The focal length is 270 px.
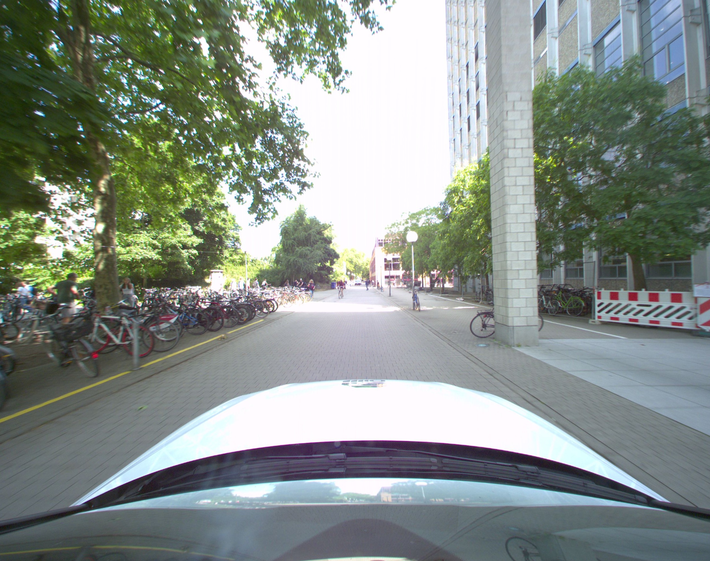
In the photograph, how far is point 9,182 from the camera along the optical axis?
2936 mm

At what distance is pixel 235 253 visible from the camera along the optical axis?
133 feet

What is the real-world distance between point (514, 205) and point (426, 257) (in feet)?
71.5

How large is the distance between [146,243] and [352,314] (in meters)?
16.6

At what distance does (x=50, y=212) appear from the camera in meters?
3.30

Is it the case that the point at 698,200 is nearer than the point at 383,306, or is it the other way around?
the point at 698,200

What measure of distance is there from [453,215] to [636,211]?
7.33 meters

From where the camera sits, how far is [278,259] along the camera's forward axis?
120 ft

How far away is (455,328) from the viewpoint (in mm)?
8180

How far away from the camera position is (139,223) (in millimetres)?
12159

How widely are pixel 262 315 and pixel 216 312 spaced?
3.90 meters

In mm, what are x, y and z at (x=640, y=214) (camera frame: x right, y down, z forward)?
(6763, -1537, 6417)

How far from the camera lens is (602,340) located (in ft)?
20.2

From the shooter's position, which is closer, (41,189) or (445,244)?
(41,189)

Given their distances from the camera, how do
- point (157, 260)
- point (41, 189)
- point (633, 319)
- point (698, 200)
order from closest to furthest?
point (41, 189) → point (698, 200) → point (633, 319) → point (157, 260)

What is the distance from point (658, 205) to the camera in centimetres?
660

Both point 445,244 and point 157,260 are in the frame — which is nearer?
point 445,244

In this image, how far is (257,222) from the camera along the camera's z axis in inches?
386

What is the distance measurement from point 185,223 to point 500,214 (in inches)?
345

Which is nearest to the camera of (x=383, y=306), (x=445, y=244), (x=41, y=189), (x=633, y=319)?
(x=41, y=189)

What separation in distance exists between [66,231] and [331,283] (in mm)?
42187

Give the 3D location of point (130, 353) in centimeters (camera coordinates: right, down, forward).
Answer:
(-460, 147, 532)

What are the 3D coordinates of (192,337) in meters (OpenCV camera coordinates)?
(-4.69, 1.61, 7.46)
